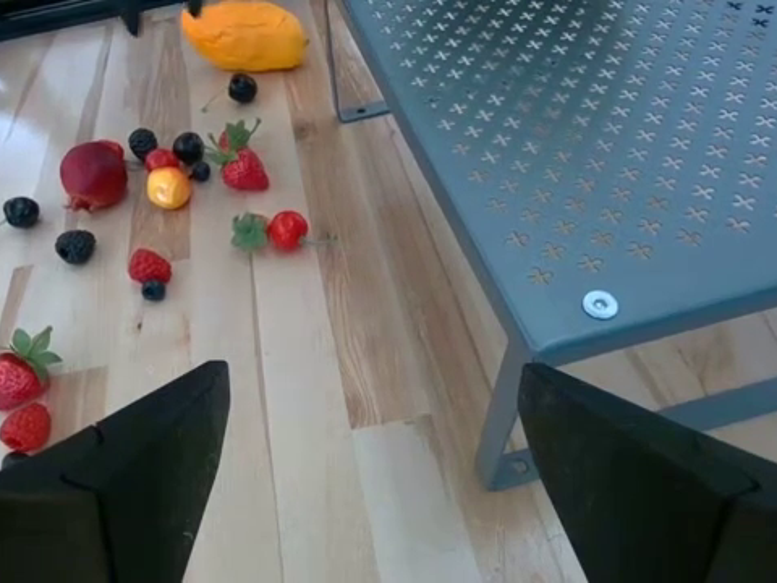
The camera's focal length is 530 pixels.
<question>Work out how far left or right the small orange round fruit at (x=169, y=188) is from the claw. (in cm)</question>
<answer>For the small orange round fruit at (x=169, y=188): 12.6 centimeters left.</answer>
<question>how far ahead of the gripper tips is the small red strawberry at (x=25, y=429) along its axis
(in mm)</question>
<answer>Roughly 145 millimeters.</answer>
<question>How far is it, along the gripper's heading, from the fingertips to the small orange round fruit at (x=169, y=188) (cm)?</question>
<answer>It's 28.7 centimeters.</answer>
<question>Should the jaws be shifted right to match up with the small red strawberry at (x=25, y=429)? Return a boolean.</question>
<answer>false</answer>
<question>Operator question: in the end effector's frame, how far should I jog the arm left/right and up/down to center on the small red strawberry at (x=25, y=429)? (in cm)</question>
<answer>To center the small red strawberry at (x=25, y=429) on the tool axis, the gripper moves 17.6 centimeters left and 11.4 centimeters down.</answer>
